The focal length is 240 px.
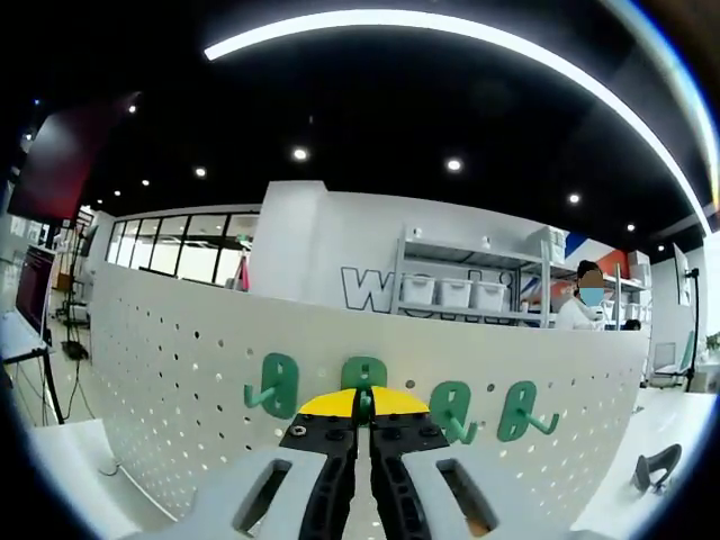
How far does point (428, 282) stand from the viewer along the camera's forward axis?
77.87 inches

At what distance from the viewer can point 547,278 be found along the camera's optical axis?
179.4 cm

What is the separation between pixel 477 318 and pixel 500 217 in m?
1.34

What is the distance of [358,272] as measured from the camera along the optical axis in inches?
102.96

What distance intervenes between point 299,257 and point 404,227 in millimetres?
1133

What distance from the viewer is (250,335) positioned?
139 mm

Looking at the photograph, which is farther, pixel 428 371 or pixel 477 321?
pixel 477 321

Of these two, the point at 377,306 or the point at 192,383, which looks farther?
the point at 377,306

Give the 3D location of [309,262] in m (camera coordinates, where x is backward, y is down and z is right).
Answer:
(-2.544, -0.173, -0.581)

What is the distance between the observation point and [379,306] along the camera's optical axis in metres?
2.54

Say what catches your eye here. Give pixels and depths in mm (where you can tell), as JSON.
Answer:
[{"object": "person", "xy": [587, 304]}, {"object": "green hook", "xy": [363, 380], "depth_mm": 123}, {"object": "white perforated mounting plate", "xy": [180, 371], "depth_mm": 141}]

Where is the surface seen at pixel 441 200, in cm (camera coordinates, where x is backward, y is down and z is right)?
(-270.8, -95.7, 96.0)

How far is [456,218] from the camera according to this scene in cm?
264.8

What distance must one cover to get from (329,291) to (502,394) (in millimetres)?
2534

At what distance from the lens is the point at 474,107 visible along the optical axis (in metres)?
1.64

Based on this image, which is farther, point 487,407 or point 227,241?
point 227,241

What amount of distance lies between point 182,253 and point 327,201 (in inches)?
116.81

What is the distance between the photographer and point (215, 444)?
129mm
